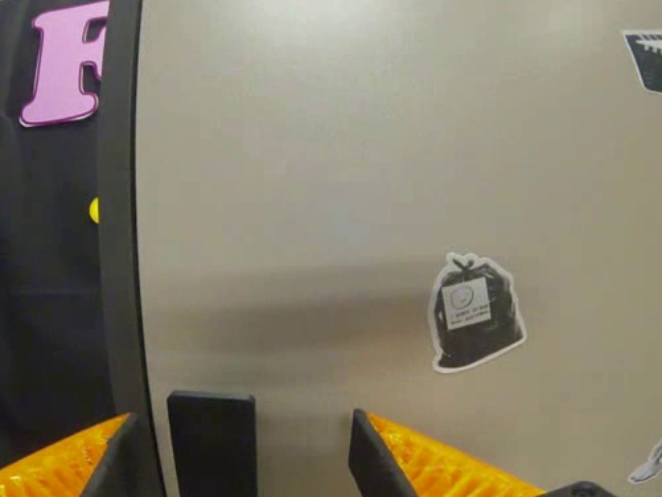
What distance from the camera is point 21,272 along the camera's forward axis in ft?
2.249

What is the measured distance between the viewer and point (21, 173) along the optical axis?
27.51 inches

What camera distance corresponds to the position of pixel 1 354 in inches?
26.19

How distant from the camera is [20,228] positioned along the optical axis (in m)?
0.691

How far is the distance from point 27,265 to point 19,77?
50.6 cm

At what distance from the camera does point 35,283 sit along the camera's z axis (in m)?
0.691

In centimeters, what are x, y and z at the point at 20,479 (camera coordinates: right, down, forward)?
(-7.9, 7.3, 7.5)

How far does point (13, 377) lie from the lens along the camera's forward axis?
671mm

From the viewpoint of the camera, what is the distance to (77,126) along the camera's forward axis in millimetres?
733

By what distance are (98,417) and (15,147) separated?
68.5 centimetres

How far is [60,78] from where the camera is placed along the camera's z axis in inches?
28.65

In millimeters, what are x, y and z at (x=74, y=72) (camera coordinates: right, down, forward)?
(-546, -452, 736)

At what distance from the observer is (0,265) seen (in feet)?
2.210

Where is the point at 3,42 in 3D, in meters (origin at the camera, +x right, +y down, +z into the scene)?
(-0.768, -0.588, 0.690)
